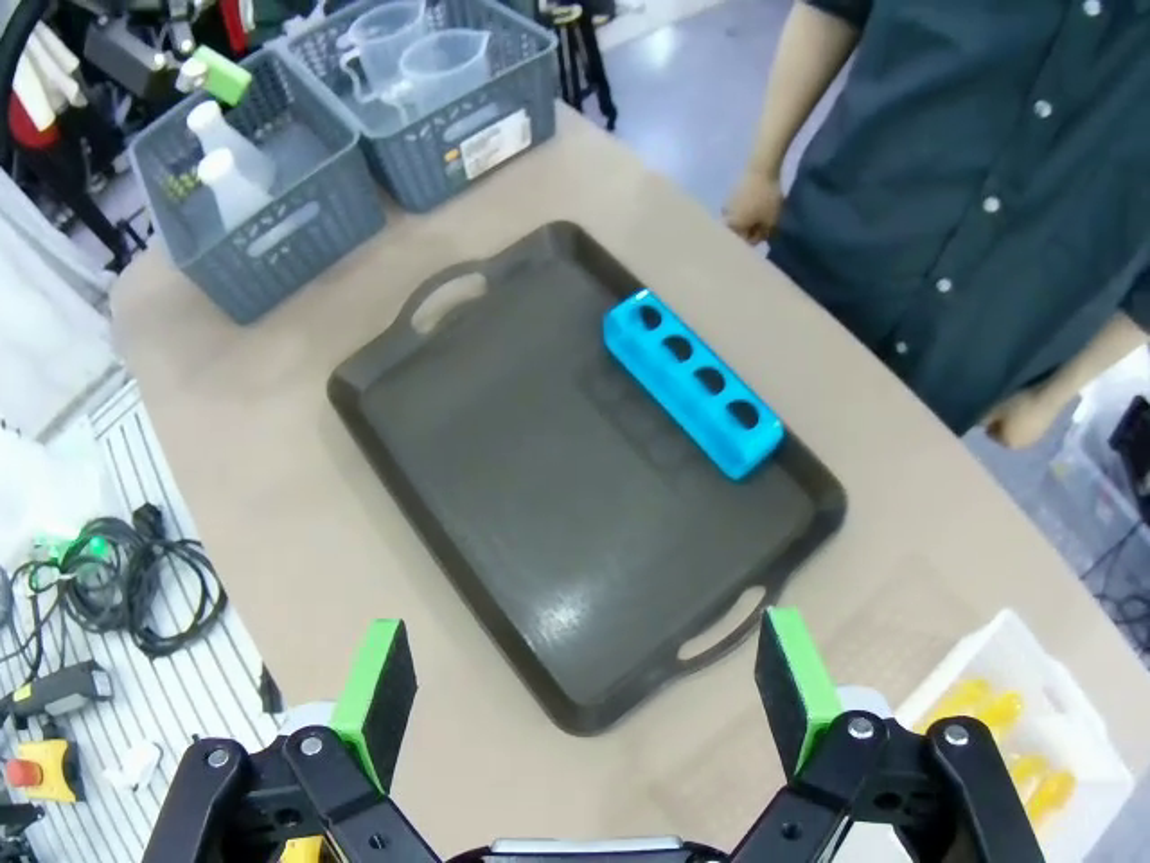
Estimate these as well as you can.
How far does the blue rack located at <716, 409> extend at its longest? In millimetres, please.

roughly 173 millimetres

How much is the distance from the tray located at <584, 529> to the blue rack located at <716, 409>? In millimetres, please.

roughly 141 millimetres

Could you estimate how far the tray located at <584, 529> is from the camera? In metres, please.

roughly 0.519 metres

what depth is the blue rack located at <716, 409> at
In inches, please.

roughly 19.2 inches

